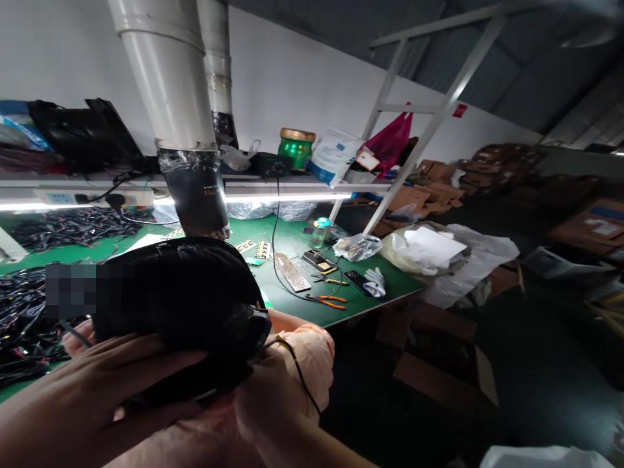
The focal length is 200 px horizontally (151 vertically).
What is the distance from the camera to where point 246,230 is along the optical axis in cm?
120.1

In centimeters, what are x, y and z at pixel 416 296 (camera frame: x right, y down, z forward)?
(86.3, 69.3, 172.1)

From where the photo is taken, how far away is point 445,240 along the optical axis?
3.029 feet

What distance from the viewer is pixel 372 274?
968 millimetres

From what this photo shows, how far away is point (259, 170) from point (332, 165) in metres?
0.259

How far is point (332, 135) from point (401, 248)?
639mm

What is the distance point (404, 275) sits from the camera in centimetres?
108.3

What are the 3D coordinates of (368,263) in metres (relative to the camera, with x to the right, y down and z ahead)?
(0.299, 0.206, 1.093)

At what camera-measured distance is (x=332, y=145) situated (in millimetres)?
722

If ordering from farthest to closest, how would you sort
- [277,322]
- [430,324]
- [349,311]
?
[430,324], [349,311], [277,322]

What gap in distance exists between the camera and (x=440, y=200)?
3926 millimetres

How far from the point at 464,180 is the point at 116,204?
768.3 centimetres

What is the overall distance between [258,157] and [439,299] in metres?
1.647

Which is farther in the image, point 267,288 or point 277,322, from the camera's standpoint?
point 267,288

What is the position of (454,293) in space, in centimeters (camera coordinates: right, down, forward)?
(95.6, 53.4, 141.4)

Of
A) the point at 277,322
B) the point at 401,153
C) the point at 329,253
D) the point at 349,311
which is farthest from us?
the point at 329,253

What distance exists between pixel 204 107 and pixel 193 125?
46mm

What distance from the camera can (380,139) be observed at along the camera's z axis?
0.933 metres

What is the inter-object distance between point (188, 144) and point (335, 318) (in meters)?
0.769

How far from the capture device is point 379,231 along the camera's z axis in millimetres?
2493

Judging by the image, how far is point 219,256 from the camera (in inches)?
9.68

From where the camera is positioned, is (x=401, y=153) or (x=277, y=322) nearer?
(x=277, y=322)
